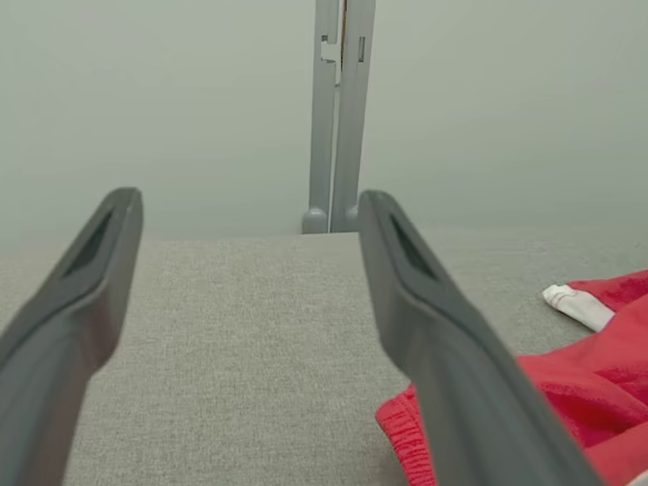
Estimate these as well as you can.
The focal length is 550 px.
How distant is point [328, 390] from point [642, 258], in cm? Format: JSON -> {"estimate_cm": 33.1}
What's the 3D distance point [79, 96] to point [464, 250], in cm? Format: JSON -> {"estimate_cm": 53.2}
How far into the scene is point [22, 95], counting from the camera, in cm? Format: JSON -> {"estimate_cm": 67.3}
